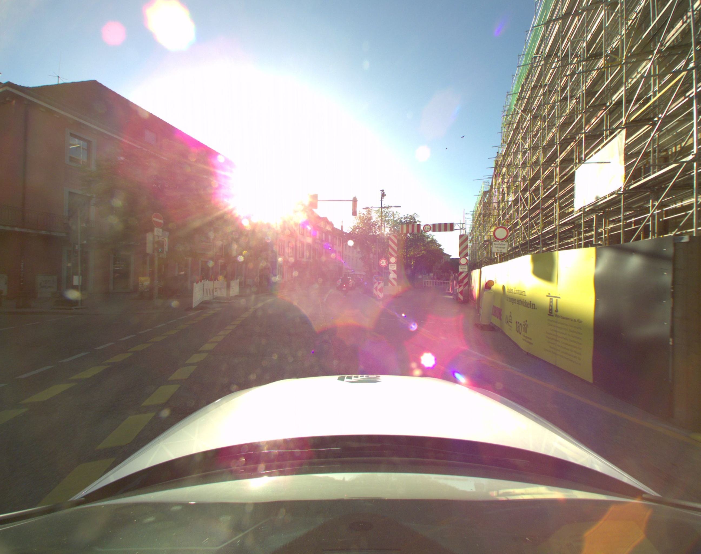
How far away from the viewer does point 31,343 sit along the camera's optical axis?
570 centimetres

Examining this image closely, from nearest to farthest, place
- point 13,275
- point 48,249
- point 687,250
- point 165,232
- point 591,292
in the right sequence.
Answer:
point 687,250, point 591,292, point 165,232, point 13,275, point 48,249

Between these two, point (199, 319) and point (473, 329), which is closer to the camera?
point (473, 329)

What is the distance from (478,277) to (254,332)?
10.6 meters

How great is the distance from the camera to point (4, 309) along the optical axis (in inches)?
457

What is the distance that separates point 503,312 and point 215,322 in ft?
28.2

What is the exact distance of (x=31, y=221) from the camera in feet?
48.9

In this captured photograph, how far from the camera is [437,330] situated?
731cm

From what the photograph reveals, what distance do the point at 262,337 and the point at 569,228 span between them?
16730 mm

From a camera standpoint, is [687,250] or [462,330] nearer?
[687,250]

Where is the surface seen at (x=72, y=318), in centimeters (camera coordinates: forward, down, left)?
(917, 147, 989)

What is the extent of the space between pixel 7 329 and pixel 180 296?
875 cm

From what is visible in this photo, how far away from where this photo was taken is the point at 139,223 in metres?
11.9

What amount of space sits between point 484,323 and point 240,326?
23.7ft

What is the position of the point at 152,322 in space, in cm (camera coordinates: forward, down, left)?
(806, 142, 623)

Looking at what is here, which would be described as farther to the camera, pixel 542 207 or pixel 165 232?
pixel 542 207

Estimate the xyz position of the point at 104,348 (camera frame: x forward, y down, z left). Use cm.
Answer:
(531, 145, 508)

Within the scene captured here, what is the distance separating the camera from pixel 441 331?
7.06 m

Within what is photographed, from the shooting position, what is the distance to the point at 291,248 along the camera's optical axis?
4141 centimetres

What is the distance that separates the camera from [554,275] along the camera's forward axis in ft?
15.1

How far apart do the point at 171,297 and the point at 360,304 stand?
430 inches

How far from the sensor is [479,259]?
37.1 m

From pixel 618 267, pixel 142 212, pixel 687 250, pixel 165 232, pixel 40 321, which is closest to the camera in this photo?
pixel 687 250
